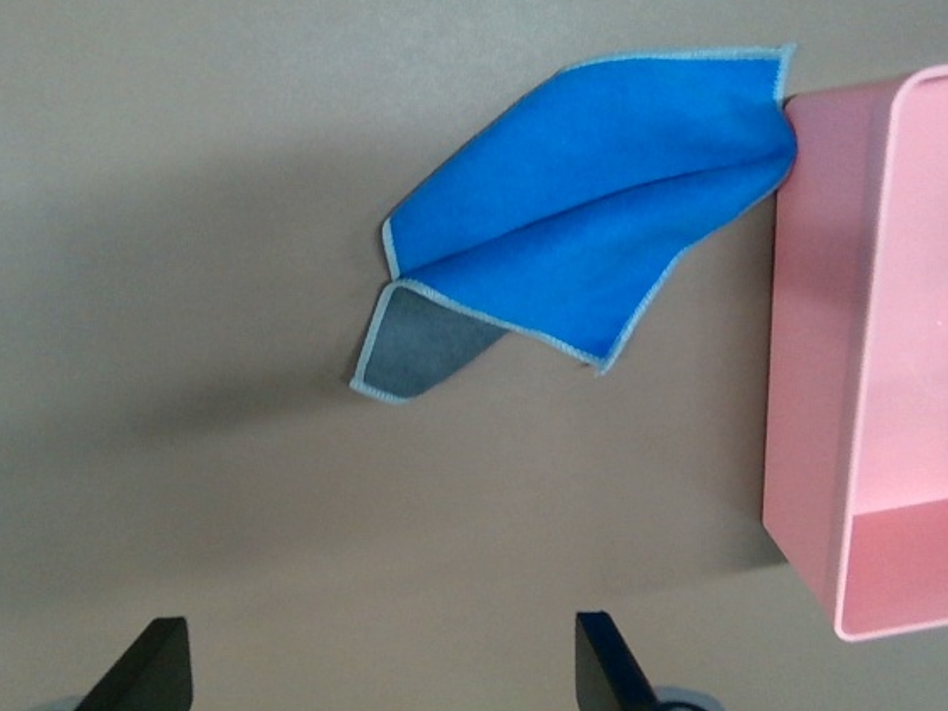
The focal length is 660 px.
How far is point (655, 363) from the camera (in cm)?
42.3
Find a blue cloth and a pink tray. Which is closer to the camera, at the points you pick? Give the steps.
Blue cloth: pixel (547, 234), depth ≈ 37.4 cm
Pink tray: pixel (843, 195), depth ≈ 32.0 cm
Compare the depths: 32.0 < 37.4
Answer: pink tray
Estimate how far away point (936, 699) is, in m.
0.57
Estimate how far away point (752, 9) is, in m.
0.34
